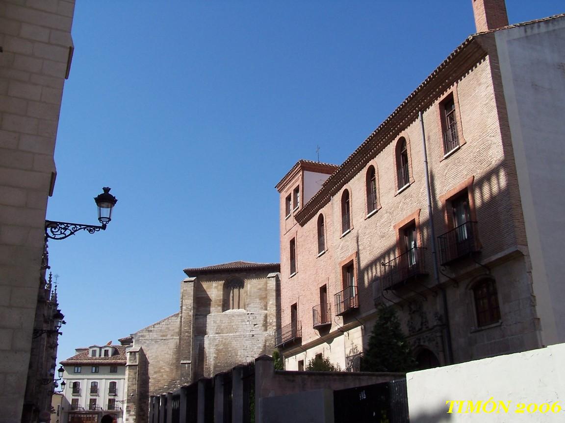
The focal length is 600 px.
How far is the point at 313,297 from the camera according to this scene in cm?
2627

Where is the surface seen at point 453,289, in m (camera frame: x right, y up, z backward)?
(4.77, -2.18, -16.73)

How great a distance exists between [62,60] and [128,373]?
4003cm

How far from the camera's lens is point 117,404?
74.5 metres

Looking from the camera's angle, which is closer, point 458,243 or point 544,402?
point 544,402

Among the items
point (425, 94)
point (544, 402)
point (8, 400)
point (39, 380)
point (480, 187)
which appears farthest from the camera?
point (39, 380)

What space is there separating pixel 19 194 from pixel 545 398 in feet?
24.8

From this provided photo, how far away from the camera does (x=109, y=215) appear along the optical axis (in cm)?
1141

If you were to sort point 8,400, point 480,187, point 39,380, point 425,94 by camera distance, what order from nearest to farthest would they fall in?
point 8,400
point 480,187
point 425,94
point 39,380

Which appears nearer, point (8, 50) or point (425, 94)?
point (8, 50)

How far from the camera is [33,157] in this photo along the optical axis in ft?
30.2

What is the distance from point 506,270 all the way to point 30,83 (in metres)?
11.5

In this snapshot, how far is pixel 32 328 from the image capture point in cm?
857

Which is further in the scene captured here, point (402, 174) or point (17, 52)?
point (402, 174)

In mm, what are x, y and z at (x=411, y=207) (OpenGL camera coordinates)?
(4131, 118, -19156)

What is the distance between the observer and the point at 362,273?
2203cm

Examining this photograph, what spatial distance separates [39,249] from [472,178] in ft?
37.6

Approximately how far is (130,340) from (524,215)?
54362mm

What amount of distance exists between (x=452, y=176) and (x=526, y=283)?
4.13 meters

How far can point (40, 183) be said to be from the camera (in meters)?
9.14

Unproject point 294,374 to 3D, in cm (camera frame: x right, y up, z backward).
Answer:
(27, -376, -1379)

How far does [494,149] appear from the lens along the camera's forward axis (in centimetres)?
1549

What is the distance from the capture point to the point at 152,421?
28.5m
